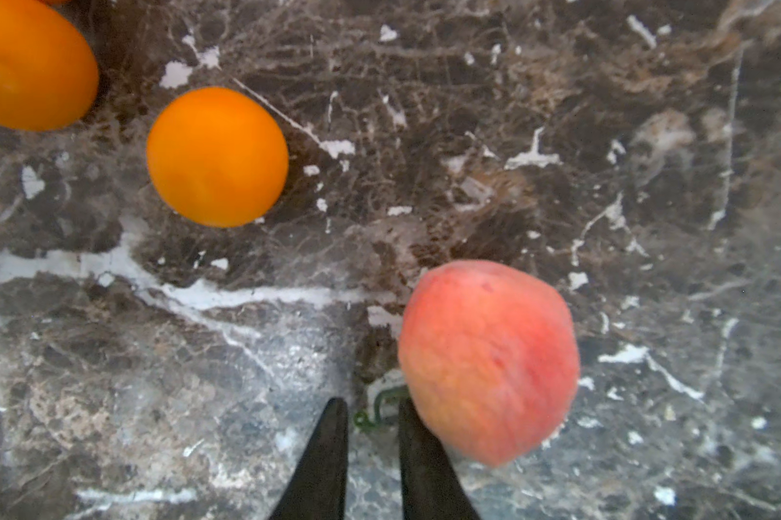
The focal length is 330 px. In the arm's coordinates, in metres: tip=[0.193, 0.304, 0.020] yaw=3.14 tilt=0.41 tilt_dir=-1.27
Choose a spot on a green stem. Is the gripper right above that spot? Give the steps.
Green stem: pixel (375, 414)
Spot straight below the gripper: (379, 392)
Error right in the picture: about -0.001 m
Error up in the picture: about -0.007 m
Picture right, in the arm's axes = (cos(yaw), sin(yaw)) = (cos(3.14), sin(3.14)) = (-1.000, 0.002)
Picture up, in the arm's axes = (-sin(yaw), cos(yaw)) = (-0.002, -1.000)
Move = error right * picture right + error up * picture up = -0.001 * (-1.000, 0.002) + (-0.007) * (-0.002, -1.000) = (0.001, 0.007) m
Target = tip + move = (0.193, 0.304) + (0.001, 0.007) = (0.194, 0.311) m
Distance to move = sqrt(0.001^2 + 0.007^2) = 0.007 m
Lined up (within 0.02 m)? 0.007 < 0.02, so yes
